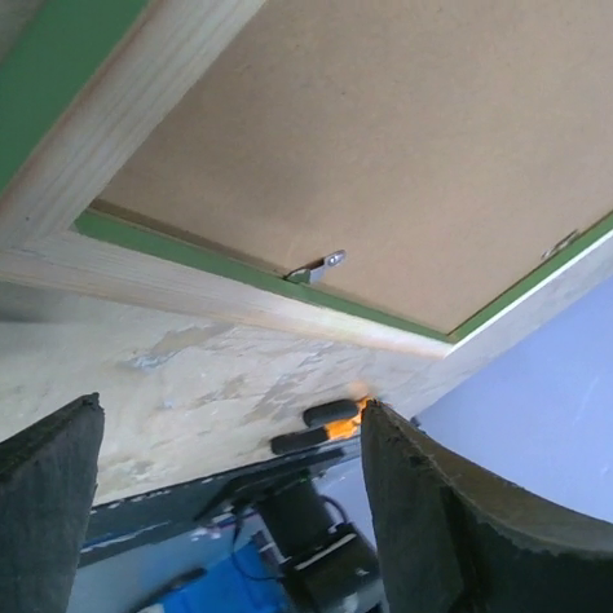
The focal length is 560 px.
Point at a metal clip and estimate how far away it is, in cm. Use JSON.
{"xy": [308, 274], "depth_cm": 18.2}
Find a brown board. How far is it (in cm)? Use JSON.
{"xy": [419, 135], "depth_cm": 15.0}
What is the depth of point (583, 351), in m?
0.66
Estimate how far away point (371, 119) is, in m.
0.14
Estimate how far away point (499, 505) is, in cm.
7.9
